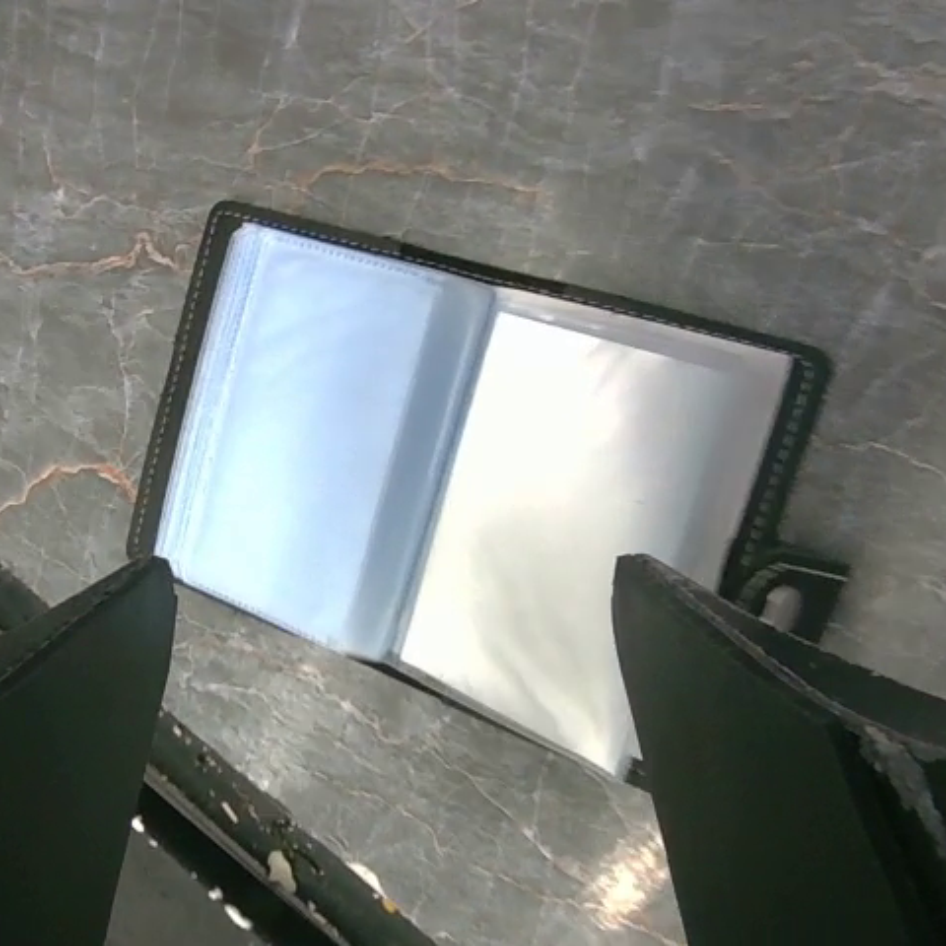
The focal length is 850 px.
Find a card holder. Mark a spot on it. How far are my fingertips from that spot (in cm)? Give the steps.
Where the fingertips would meet: at (393, 574), depth ≈ 14.9 cm
Card holder: at (454, 428), depth ≈ 20.0 cm
Forward = object depth − fingertip depth = 20.0 − 14.9 = 5.1 cm
Right of the fingertips ≈ 1.4 cm
Down from the fingertips ≈ -2.8 cm
Total distance = √(forward² + right² + down²) = √(5.1² + 1.4² + (-2.8)²) = 6.0 cm
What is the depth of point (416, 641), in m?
0.208
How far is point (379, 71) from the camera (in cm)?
21.2
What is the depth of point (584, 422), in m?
0.188
